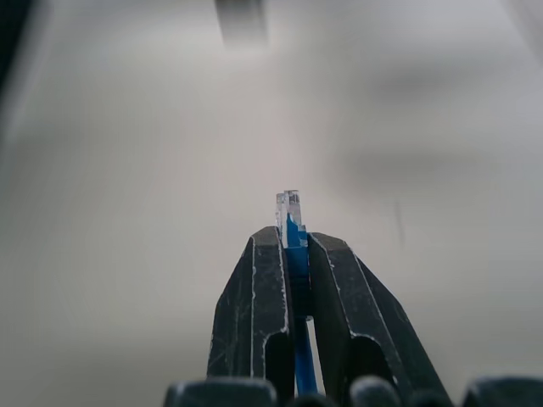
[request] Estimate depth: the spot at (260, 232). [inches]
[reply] Around 3.5 inches.
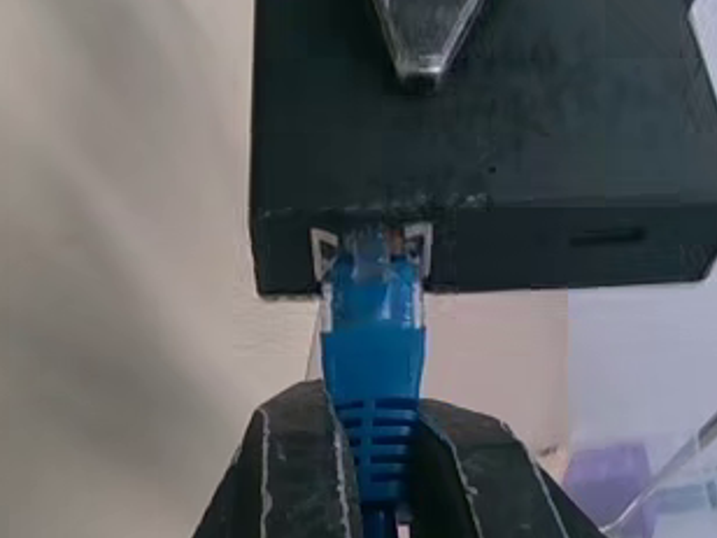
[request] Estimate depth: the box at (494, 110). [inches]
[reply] Around 4.5 inches.
